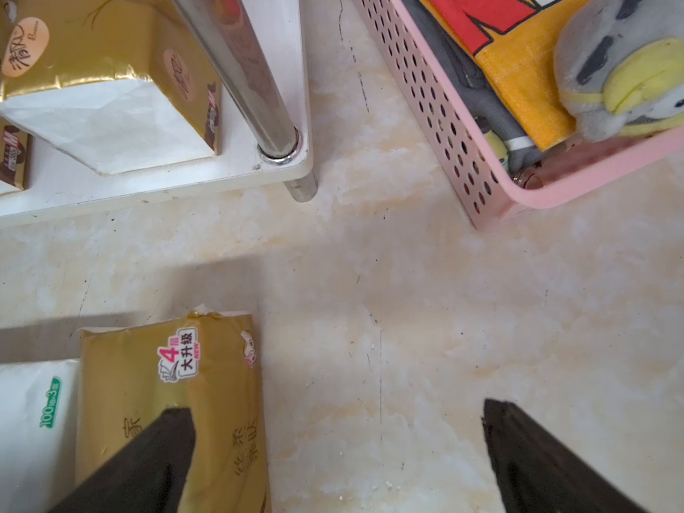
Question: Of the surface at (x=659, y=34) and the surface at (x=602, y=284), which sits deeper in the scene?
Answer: The surface at (x=602, y=284).

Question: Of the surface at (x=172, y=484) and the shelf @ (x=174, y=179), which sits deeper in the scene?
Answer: The shelf @ (x=174, y=179).

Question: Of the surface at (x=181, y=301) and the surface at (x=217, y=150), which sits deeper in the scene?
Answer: The surface at (x=181, y=301).

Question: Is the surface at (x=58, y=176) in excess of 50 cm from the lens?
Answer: No.

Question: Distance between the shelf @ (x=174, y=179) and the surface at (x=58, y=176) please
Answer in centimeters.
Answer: About 9.4 cm.

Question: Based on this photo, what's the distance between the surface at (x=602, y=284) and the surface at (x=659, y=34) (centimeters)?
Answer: About 14.7 cm.

